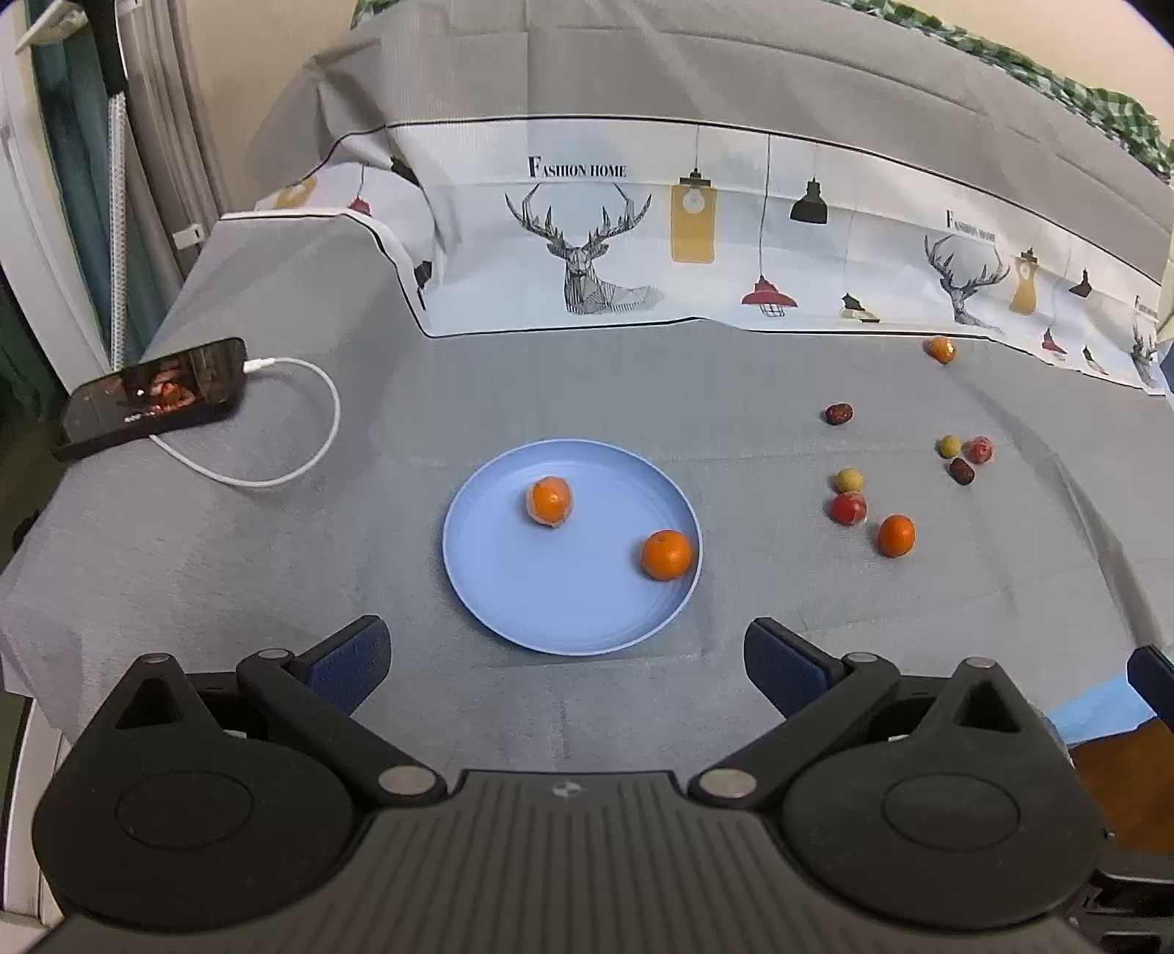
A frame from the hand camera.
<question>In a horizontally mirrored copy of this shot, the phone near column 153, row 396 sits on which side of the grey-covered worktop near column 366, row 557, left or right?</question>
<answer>Right.</answer>
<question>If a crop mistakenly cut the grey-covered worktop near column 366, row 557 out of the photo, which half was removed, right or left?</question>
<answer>Left.</answer>
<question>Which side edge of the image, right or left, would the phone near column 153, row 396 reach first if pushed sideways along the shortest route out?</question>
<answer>Left.</answer>
